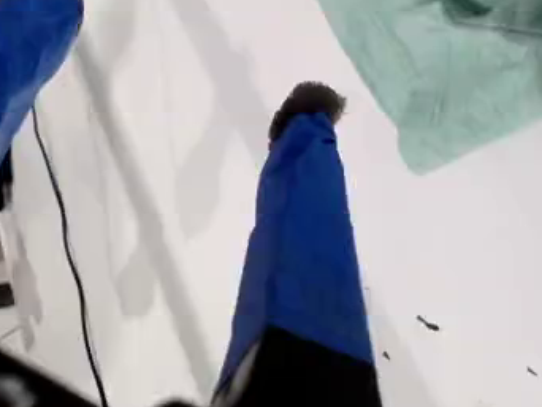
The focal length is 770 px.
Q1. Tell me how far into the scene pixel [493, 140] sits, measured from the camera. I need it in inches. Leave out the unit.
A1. 10.0

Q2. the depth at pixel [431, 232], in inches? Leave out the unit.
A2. 11.4

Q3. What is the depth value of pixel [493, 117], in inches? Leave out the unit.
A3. 10.0

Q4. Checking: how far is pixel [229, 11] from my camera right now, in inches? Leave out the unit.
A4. 16.2

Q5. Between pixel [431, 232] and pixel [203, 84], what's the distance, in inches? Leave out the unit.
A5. 8.0

